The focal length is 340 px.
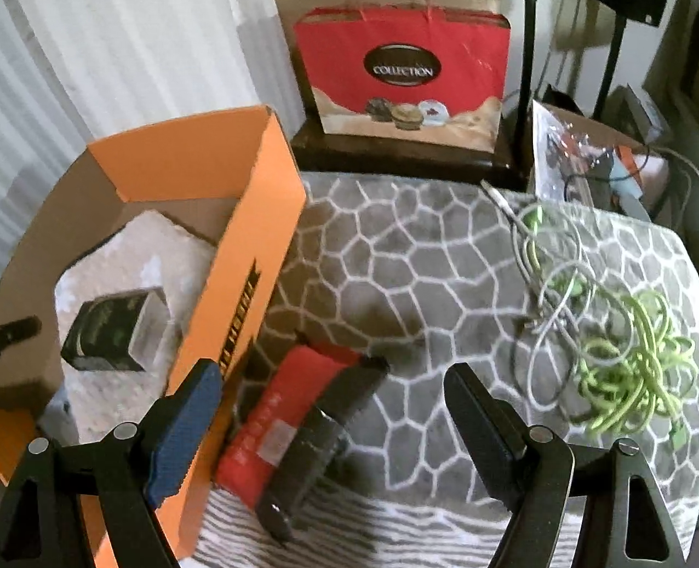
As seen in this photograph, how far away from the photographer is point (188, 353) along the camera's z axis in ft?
0.425

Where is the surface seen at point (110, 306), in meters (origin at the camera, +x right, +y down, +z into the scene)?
(-0.163, 0.017, 0.188)

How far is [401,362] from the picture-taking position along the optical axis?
20.4 centimetres

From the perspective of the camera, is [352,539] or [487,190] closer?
[352,539]

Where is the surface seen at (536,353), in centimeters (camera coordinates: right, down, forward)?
(12.2, 4.6, 19.2)

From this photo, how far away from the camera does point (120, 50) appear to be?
0.243 meters

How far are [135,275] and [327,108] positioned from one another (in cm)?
46.7

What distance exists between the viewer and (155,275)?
22.4 cm

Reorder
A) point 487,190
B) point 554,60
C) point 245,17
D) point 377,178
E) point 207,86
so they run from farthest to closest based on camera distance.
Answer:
point 554,60
point 245,17
point 207,86
point 377,178
point 487,190

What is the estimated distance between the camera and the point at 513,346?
0.197m

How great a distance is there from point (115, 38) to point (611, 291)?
0.533 metres

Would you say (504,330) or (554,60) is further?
(554,60)

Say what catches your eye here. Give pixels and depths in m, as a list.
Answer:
- carton [116,331]: 0.174 m
- grey patterned blanket [417,259]: 0.237 m
- box [253,248]: 0.186 m
- red gift bag [401,68]: 0.437 m

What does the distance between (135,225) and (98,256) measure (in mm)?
45

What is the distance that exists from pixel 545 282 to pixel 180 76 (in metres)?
0.465

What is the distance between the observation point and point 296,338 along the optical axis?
222mm

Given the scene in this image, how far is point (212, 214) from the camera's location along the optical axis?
0.941ft

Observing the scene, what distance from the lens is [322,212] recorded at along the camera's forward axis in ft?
0.887
